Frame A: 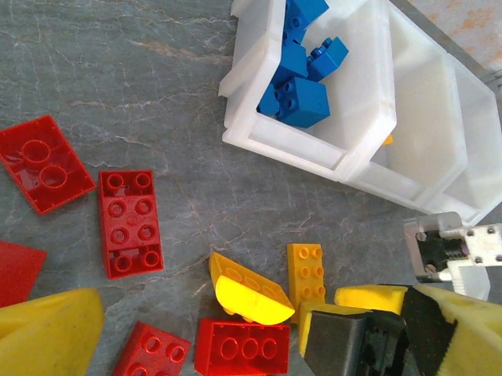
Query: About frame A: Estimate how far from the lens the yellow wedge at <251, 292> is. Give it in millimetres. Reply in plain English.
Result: 198mm from the camera.
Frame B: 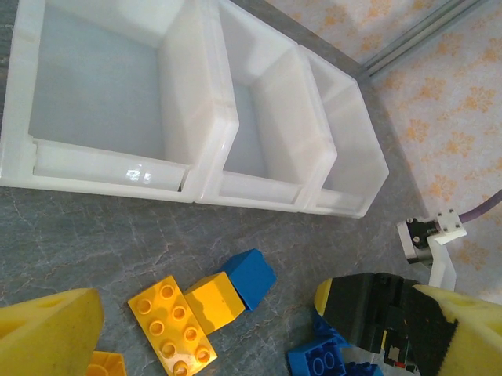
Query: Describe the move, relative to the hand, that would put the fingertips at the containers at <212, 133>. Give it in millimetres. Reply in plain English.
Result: 27mm left, 14mm up and 138mm forward to reach the containers at <212, 133>.
